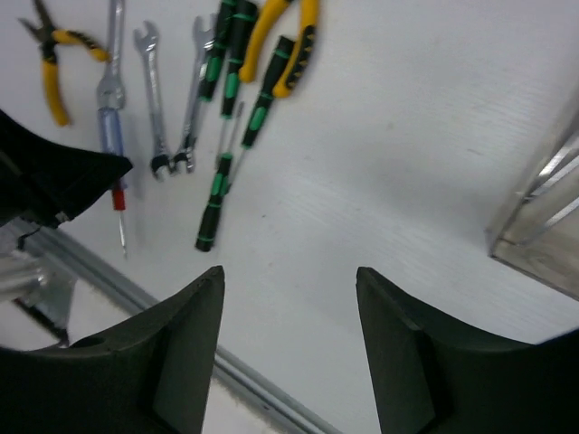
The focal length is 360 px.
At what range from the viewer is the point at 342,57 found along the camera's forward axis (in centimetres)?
27.6

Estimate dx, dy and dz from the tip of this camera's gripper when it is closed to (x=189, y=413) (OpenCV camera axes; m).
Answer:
(-0.027, 0.030, -0.051)

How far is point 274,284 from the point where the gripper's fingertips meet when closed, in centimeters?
19.0

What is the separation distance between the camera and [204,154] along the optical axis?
0.347m

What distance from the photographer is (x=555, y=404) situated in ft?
0.137

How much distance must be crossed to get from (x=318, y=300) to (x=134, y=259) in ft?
0.761

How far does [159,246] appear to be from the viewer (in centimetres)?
39.2

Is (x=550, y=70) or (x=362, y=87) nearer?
(x=550, y=70)

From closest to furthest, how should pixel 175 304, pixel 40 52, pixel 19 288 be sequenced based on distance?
pixel 175 304 < pixel 40 52 < pixel 19 288

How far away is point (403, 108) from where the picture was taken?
262mm

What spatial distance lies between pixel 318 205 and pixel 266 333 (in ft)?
0.457

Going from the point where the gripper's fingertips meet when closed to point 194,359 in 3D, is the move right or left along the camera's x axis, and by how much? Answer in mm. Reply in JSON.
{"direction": "left", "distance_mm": 27}

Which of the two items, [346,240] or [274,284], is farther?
[274,284]

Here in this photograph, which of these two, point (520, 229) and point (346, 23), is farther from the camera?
point (346, 23)

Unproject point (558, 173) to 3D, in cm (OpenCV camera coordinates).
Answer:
(16.9, -3.0, 22.4)

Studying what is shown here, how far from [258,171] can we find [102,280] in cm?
27.4

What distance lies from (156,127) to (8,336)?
1.542ft

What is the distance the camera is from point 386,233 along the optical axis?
0.922ft

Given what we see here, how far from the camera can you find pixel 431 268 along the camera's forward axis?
0.886ft

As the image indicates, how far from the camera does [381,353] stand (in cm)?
10.8

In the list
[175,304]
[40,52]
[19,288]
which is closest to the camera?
[175,304]

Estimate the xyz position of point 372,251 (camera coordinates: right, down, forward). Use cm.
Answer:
(6.3, 2.6, 28.9)

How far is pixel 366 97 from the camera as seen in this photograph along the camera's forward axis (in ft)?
0.894

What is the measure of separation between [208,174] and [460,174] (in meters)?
0.224

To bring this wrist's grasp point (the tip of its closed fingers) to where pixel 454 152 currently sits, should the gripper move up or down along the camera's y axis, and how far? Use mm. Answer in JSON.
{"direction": "up", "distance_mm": 71}

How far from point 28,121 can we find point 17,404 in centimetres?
54.8

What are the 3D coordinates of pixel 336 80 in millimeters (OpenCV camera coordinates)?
(33, -110, 281)
